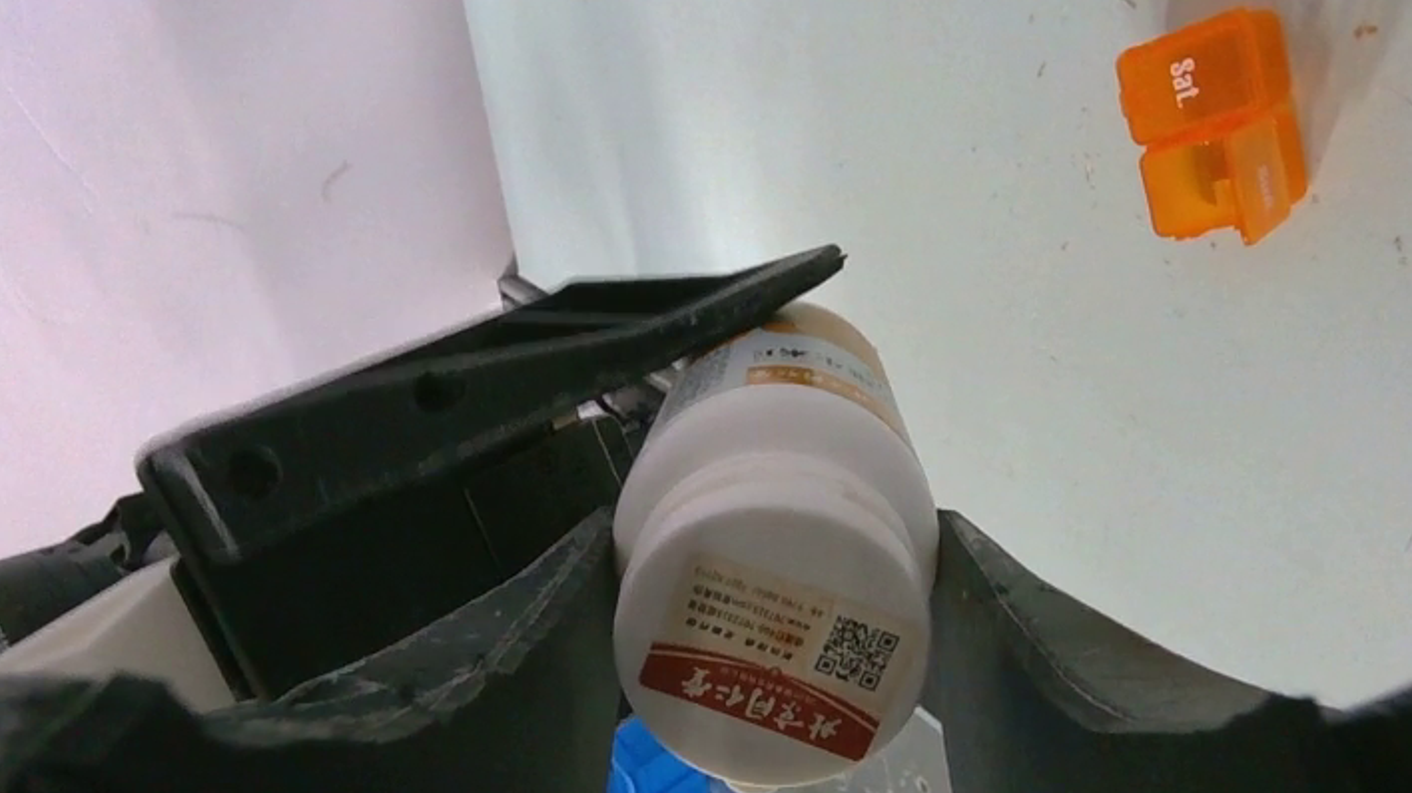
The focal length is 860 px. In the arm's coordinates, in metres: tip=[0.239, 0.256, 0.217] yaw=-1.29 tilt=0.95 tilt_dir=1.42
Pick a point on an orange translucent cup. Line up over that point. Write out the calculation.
Orange translucent cup: at (1213, 122)
Spot straight below the gripper: (1308, 267)
Gap right in the picture ≈ -0.028 m
Gap up in the picture ≈ 0.040 m
Picture right, in the arm's axes = (cos(yaw), sin(yaw)) = (cos(-1.29), sin(-1.29)) = (0.277, -0.961)
Picture up, in the arm's axes = (-sin(yaw), cos(yaw)) = (0.961, 0.277)
Move = gap right · picture right + gap up · picture up = -0.028 · (0.277, -0.961) + 0.040 · (0.961, 0.277) = (0.031, 0.038) m
New position = tip + move = (0.239, 0.256) + (0.031, 0.038) = (0.270, 0.294) m
Distance to move = √(0.031² + 0.038²) = 0.049 m
Lined up before the move (within 0.02 m)? 0.049 ≥ 0.02, so no
